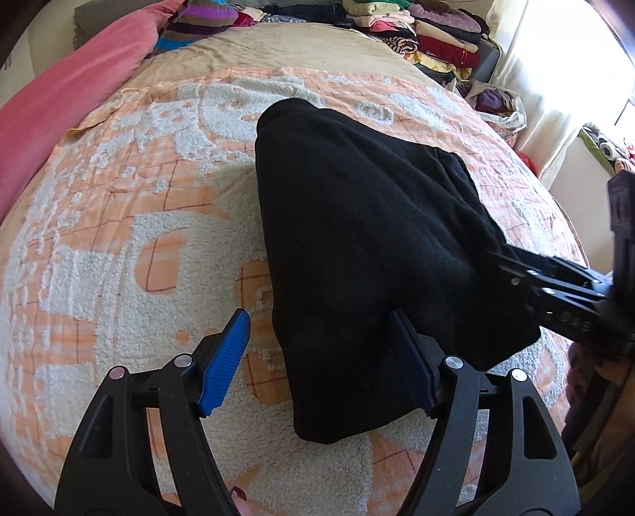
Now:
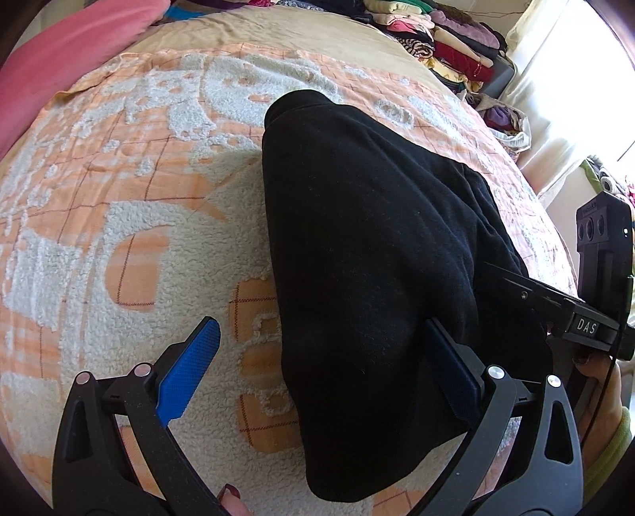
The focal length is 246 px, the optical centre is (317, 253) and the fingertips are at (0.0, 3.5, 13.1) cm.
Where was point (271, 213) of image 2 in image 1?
[263, 210]
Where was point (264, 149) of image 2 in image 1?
[256, 158]
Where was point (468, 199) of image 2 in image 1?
[440, 178]
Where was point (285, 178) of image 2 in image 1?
[268, 179]
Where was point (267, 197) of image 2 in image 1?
[260, 197]
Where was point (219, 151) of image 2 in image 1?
[220, 166]
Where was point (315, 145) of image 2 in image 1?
[293, 147]
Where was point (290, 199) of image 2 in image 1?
[273, 193]
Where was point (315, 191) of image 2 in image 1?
[290, 185]
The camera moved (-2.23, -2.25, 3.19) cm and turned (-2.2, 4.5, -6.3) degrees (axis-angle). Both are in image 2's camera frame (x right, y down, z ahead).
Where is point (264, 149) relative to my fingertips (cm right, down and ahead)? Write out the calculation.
Match in image 1: (256, 158)
Lens distortion: too large to triangulate
Depth ~ 14.6 cm
Right of the camera ~ -3.4 cm
Down from the camera ~ -6.7 cm
From the fingertips = (right, down, depth) - fingertips = (-3.4, -6.7, 14.6) - (0.0, 3.5, 13.1) = (-3.4, -10.2, 1.5) cm
Would closing now pinch that exact spot? no
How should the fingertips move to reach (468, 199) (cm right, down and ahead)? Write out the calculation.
Match in image 1: (440, 178)
Lens distortion: too large to triangulate
Depth ~ 16.3 cm
Right of the camera ~ 11.9 cm
Down from the camera ~ -4.3 cm
From the fingertips = (right, down, depth) - fingertips = (11.9, -4.3, 16.3) - (0.0, 3.5, 13.1) = (11.9, -7.8, 3.2) cm
Would closing now pinch that exact spot? no
